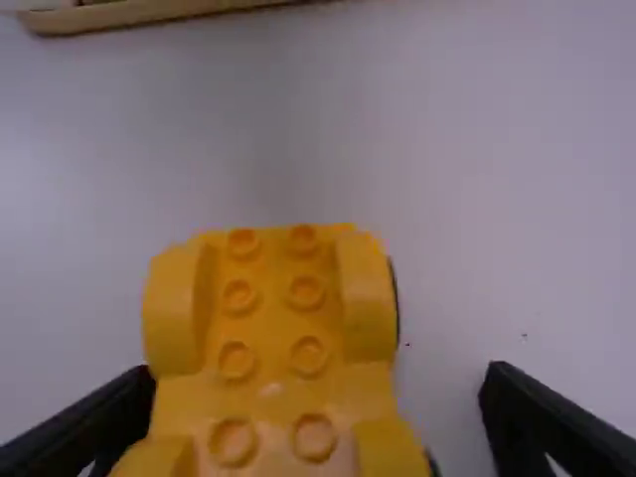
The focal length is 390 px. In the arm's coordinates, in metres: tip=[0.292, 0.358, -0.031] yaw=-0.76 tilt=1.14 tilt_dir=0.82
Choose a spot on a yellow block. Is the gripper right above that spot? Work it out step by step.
Yellow block: at (270, 323)
Going straight down, the gripper lands at: (322, 386)
Error right in the image ≈ -0.011 m
Error up in the image ≈ 0.006 m
Image right, in the arm's axes = (cos(yaw), sin(yaw)) = (cos(-0.76), sin(-0.76)) = (0.725, -0.689)
Image up, in the arm's axes = (-sin(yaw), cos(yaw)) = (0.689, 0.725)
Move = error right × image right + error up × image up = -0.011 × (0.725, -0.689) + 0.006 × (0.689, 0.725) = (-0.004, 0.012) m
New position = tip + move = (0.292, 0.358) + (-0.004, 0.012) = (0.288, 0.370) m
Distance to move = √((-0.004)² + 0.012²) = 0.013 m
Lined up (within 0.02 m)? 0.013 < 0.02, so yes
